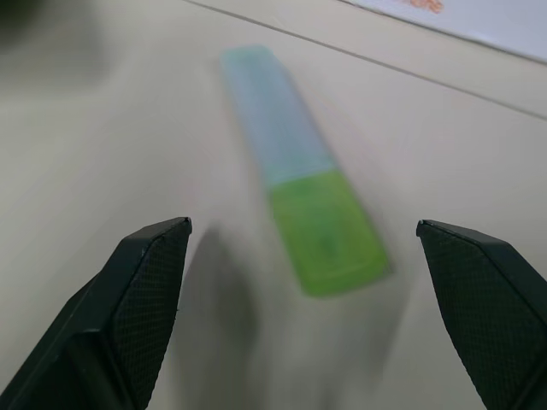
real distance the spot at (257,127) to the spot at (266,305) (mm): 68
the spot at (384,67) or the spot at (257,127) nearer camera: spot at (257,127)
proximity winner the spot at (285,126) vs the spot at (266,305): spot at (266,305)
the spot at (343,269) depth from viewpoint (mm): 103
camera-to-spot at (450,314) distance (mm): 82
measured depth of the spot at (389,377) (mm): 92
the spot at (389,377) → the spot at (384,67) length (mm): 141
